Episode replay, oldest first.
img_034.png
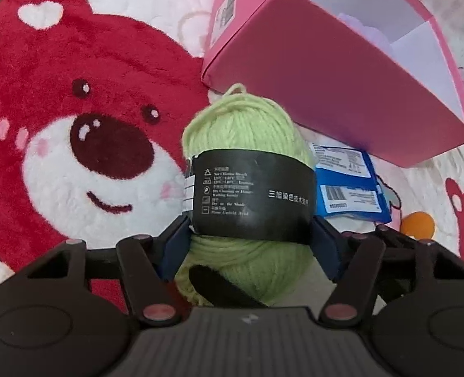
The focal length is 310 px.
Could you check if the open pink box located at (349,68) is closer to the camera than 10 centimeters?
no
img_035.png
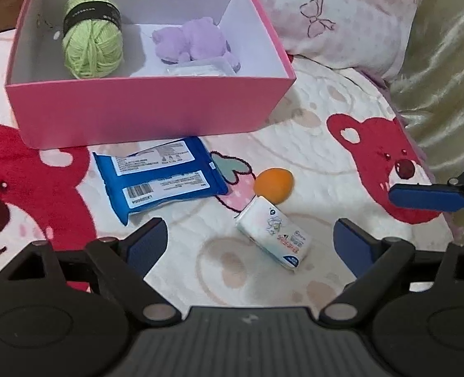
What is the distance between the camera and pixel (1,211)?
It's 24.0 centimeters away.
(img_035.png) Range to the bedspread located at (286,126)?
It's roughly 41.1 centimeters from the lens.
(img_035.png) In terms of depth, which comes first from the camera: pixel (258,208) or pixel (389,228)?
That would be pixel (258,208).
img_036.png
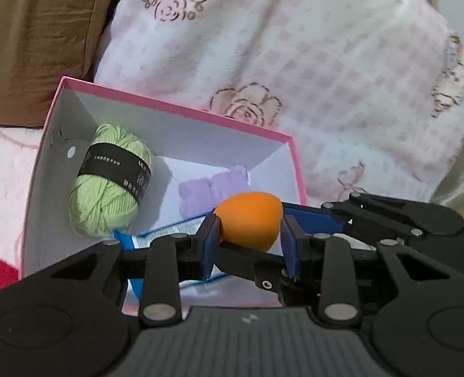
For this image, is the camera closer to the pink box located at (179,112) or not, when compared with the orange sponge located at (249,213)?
no
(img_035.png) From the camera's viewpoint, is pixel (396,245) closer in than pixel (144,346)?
no
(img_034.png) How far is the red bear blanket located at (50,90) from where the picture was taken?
Maybe 16.2 centimeters.
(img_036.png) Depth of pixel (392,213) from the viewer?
Pixel (392,213) sits about 17.9 centimeters away.
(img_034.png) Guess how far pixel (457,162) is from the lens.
44.4 centimeters, roughly.
